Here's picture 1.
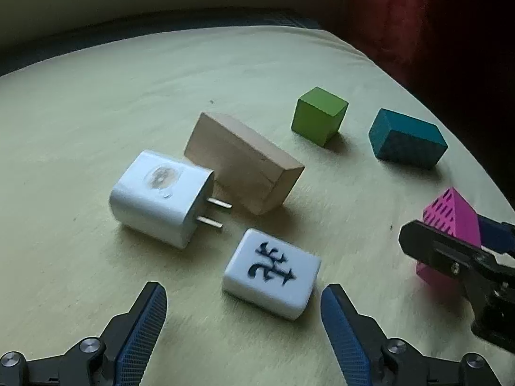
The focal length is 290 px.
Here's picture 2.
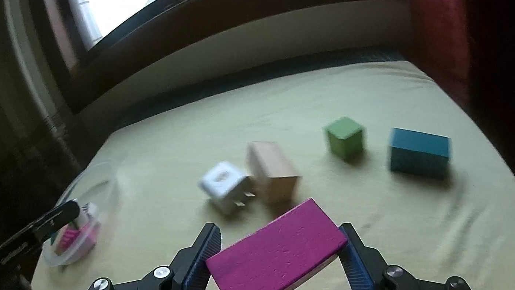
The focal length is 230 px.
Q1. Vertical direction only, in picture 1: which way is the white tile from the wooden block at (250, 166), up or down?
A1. Down

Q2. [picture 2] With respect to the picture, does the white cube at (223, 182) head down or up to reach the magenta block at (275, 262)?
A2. Down

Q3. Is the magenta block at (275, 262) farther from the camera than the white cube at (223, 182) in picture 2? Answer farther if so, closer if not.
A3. Closer

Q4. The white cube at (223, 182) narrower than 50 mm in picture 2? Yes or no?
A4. Yes

